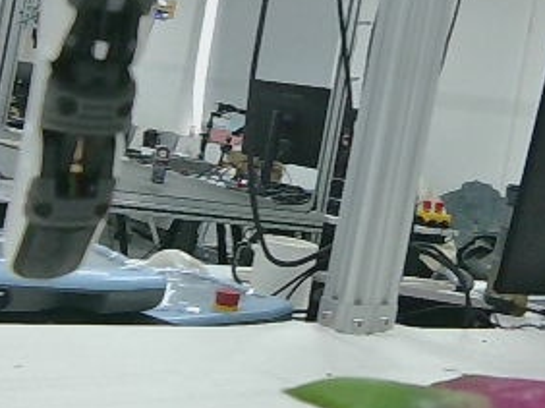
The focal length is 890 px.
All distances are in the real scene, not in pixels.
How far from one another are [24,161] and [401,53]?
61.0 centimetres

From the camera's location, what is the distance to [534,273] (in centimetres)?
110.1

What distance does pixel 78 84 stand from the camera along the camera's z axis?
0.409ft

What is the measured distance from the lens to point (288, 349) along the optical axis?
669 millimetres

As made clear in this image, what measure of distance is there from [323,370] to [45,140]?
0.53 meters

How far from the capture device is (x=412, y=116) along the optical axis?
2.394ft

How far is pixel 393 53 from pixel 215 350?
274mm

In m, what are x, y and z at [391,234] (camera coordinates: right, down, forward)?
(0.100, 0.026, 0.747)

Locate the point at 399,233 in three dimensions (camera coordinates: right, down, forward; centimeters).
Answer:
(10.7, 2.4, 75.3)

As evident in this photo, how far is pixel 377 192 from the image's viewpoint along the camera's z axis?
732mm

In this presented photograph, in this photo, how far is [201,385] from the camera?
0.55 metres

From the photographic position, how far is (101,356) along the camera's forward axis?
57.7 centimetres

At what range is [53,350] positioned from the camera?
0.57 metres

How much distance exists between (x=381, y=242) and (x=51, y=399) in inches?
13.38

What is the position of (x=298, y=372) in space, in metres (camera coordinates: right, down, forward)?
(0.018, 0.114, 0.618)

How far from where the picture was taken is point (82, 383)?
51.8cm
